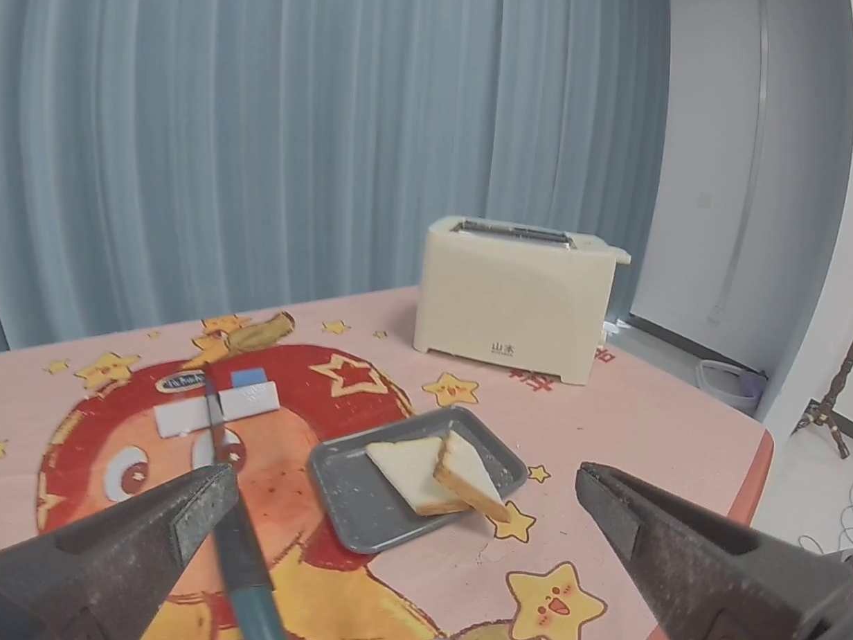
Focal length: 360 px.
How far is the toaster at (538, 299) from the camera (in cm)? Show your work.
Real span ~ 21.6 cm
Opposite edges: (422, 274), (605, 314)
Span in pixels = sqrt((605 - 422)**2 + (314 - 274)**2) = 187 px
Depth = focal length * real span / span in pixels = 360 * 21.6 / 187 = 41.6 cm
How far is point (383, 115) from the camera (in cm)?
105.5
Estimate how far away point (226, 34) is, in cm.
74.6
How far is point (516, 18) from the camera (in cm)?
113.8
